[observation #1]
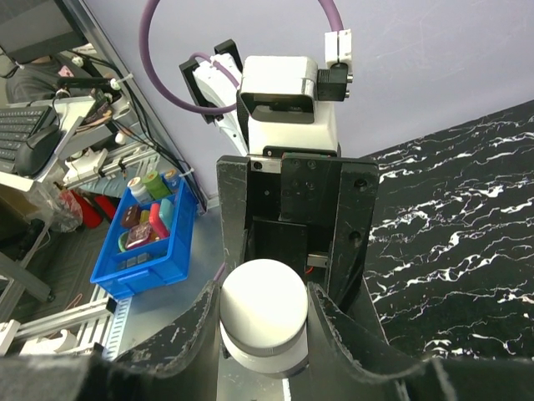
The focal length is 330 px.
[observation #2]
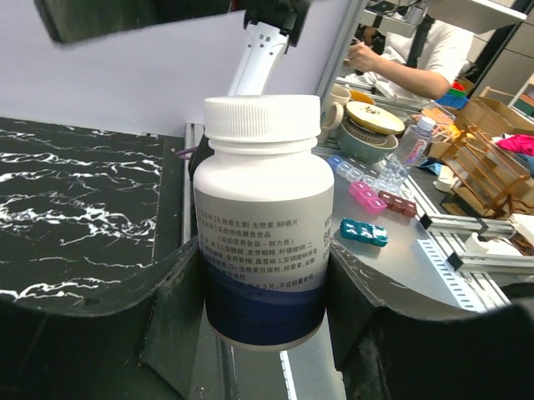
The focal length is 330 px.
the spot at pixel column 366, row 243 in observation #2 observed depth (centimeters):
61
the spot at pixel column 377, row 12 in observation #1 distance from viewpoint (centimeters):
67
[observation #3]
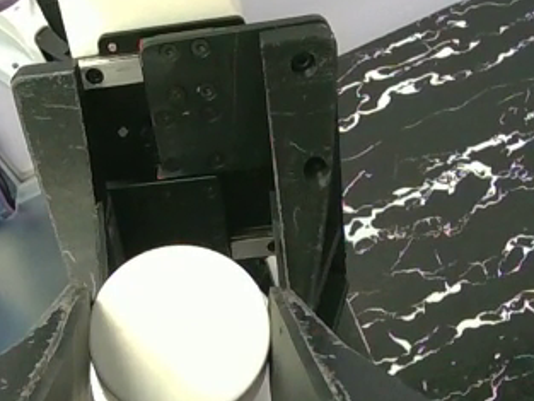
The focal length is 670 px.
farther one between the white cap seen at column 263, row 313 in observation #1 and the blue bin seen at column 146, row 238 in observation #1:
blue bin
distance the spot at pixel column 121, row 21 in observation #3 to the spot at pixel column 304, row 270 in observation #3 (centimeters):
10
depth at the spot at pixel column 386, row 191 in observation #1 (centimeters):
65
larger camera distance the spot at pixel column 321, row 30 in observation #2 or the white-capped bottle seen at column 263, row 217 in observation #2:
spot at pixel column 321, row 30 in observation #2
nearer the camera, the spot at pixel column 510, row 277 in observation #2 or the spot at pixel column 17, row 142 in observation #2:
spot at pixel column 17, row 142 in observation #2
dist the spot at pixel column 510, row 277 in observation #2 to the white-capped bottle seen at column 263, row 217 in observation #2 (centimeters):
76
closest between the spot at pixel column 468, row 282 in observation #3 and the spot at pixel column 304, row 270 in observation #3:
spot at pixel column 304, row 270 in observation #3
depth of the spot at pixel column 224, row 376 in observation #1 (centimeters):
52
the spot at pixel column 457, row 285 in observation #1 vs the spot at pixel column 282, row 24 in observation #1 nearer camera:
spot at pixel column 457, row 285 in observation #1
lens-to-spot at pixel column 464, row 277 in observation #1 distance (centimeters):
50
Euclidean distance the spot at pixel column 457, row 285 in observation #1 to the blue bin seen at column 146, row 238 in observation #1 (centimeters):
60
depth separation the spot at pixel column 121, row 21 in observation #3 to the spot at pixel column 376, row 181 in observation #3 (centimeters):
40
